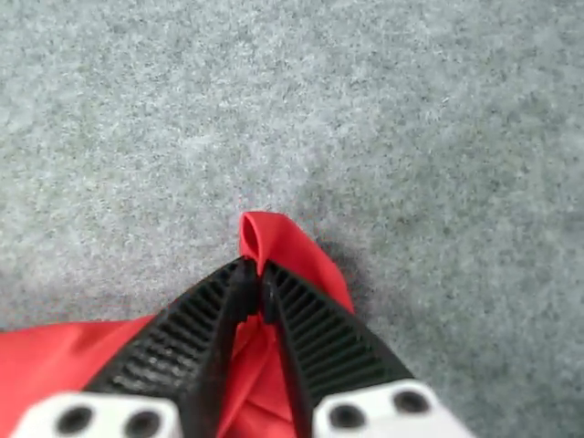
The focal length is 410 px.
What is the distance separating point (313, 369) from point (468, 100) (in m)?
0.110

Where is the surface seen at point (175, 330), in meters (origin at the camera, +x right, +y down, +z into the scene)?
(-0.026, 0.028, 0.098)

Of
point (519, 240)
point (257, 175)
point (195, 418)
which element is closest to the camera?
point (195, 418)

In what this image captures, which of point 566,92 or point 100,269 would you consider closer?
point 566,92

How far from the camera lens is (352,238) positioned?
5.92 inches

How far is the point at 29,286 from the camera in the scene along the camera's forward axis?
180 mm

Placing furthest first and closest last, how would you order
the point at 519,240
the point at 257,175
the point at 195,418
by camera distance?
1. the point at 257,175
2. the point at 519,240
3. the point at 195,418

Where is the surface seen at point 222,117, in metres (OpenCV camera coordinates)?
(-0.026, -0.039, 0.168)

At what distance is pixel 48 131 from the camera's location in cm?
18.7

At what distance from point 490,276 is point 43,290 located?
0.581ft

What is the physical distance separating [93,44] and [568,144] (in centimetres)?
19.3

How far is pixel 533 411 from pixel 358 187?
91 millimetres

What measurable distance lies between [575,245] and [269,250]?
9.9 cm

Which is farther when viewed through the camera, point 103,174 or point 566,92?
point 103,174

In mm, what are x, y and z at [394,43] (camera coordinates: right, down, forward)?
(40, -63, 155)

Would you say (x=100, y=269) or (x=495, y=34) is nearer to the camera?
(x=495, y=34)

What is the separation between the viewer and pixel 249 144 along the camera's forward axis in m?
0.164

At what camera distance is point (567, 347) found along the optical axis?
0.131 m

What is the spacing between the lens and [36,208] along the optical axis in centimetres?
18.4

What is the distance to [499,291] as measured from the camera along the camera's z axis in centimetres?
13.8

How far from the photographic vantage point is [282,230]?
13.3 centimetres

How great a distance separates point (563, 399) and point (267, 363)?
9.4cm

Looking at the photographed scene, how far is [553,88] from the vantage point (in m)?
0.141
